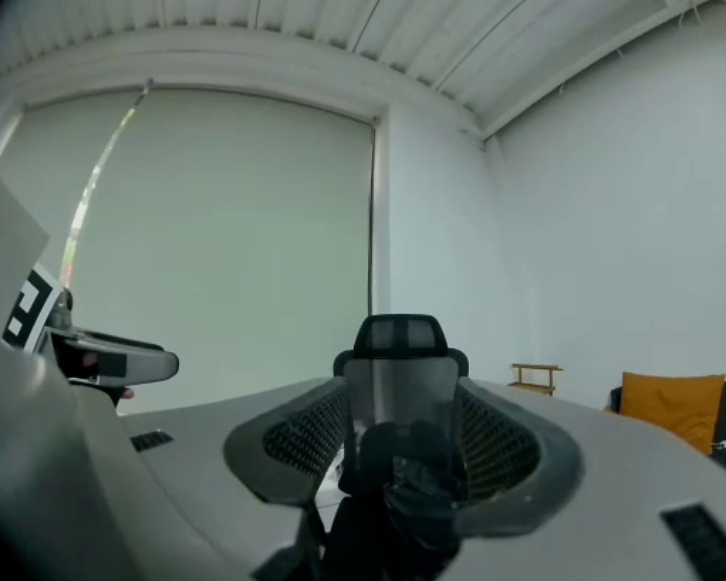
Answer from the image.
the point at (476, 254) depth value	132.3 cm
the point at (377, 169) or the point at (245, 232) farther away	The point at (377, 169)
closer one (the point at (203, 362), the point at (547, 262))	The point at (203, 362)
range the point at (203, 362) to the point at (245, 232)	66.7 cm
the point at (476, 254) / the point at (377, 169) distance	89.5 cm
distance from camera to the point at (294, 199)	115.5 cm
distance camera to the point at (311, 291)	114.4 cm
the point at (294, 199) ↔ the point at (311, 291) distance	53.2 cm
